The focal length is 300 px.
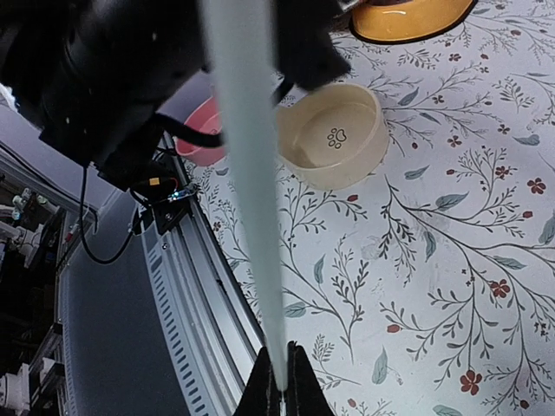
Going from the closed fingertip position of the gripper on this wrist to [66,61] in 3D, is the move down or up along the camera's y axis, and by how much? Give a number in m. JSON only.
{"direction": "up", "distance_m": 0.106}

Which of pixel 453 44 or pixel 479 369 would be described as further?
pixel 453 44

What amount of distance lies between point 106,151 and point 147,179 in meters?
0.341

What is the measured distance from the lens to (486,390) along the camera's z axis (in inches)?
5.76

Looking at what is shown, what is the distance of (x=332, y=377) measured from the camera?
0.711ft

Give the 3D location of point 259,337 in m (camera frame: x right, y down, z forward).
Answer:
(-0.019, 0.130, 0.273)

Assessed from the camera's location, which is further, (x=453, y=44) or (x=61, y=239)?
(x=61, y=239)

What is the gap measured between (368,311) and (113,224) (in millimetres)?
564

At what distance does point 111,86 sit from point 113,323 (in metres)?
0.473

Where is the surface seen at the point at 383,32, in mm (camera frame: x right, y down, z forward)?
(153, -255, 364)

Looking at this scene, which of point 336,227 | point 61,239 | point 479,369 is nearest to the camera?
point 479,369

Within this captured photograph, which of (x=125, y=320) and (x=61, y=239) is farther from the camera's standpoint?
(x=61, y=239)

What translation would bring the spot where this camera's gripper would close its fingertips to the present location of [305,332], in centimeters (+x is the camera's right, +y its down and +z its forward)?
(2.3, 6.2, 15.7)

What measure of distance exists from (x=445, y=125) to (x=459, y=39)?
0.158 m

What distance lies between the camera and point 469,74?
270mm

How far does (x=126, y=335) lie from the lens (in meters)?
0.389

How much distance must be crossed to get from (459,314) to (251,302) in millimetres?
201

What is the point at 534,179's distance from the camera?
7.43 inches

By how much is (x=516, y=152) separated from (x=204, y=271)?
369 millimetres

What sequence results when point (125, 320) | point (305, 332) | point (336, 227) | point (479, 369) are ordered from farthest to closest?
point (125, 320) > point (336, 227) > point (305, 332) > point (479, 369)

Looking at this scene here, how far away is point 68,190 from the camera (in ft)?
1.965

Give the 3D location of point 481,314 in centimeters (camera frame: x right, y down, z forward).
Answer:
(15.2, 8.1, 17.6)

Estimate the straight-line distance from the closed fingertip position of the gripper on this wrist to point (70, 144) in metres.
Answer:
0.129

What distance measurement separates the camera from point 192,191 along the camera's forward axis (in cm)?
44.6

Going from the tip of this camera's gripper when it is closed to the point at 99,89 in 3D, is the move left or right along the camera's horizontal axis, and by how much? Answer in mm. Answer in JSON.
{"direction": "left", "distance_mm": 66}

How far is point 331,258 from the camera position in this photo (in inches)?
10.70

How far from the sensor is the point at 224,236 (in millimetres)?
366
